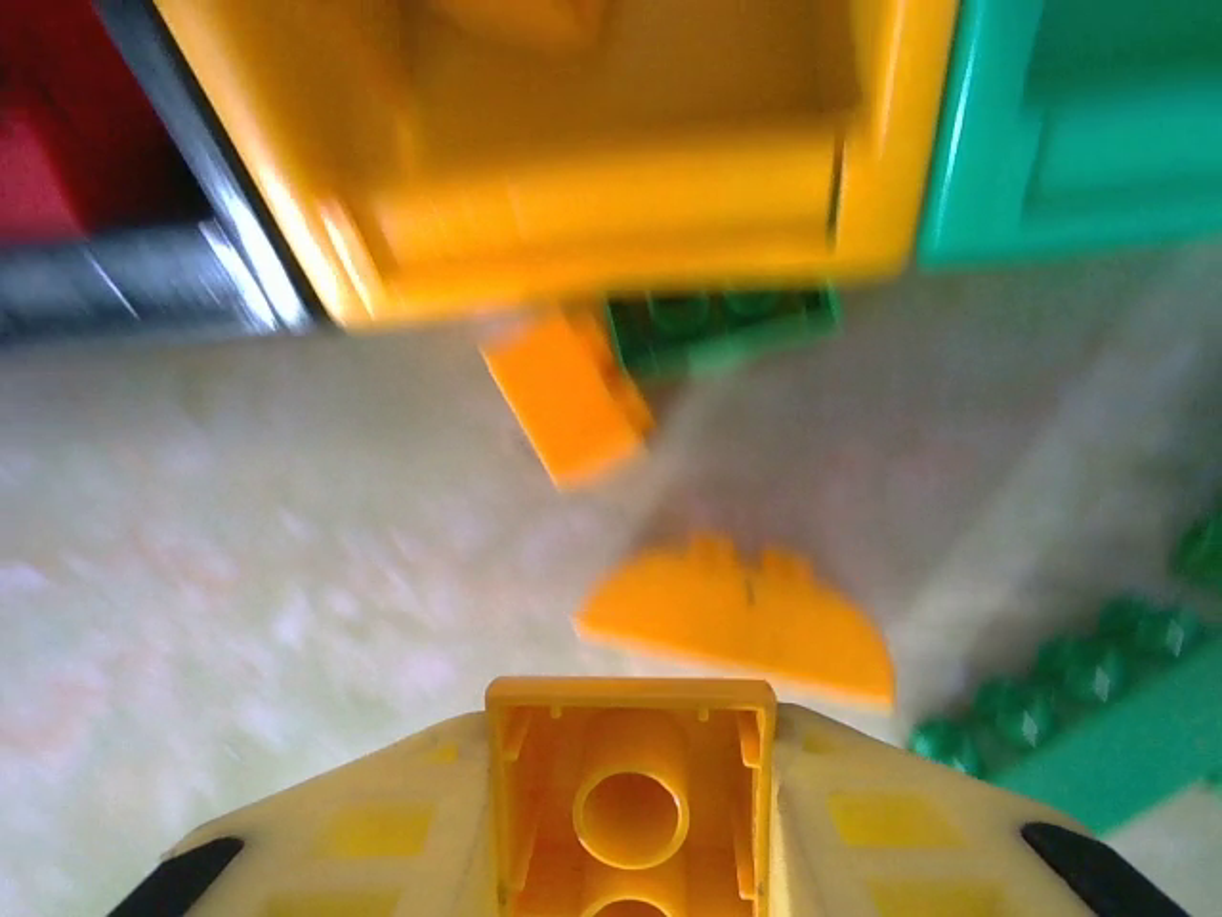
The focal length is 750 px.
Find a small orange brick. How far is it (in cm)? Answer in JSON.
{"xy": [568, 396], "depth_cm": 15.2}
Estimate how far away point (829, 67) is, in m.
0.16
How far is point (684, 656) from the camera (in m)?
0.15
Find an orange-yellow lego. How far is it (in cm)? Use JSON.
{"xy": [631, 784], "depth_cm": 8.8}
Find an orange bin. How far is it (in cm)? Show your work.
Pixel: (575, 170)
Opposite edges: (188, 163), (927, 163)
Size in the image = 927 - 188 = 739 px
Real size ≈ 13.1 cm
Depth = focal length * real size / size in the image = 750 * 13.1 / 739 = 13.3 cm
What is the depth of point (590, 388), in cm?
15.1
